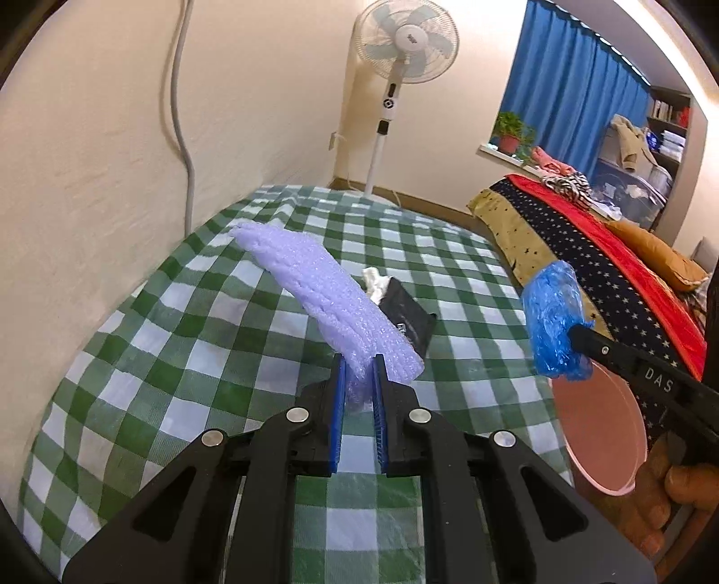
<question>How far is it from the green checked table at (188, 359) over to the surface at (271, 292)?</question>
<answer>11.4 centimeters</answer>
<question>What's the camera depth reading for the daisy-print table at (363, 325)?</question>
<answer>Daisy-print table not found</answer>
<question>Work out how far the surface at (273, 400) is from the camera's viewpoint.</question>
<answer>19.0 centimeters</answer>
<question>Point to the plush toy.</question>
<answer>Not in frame</answer>
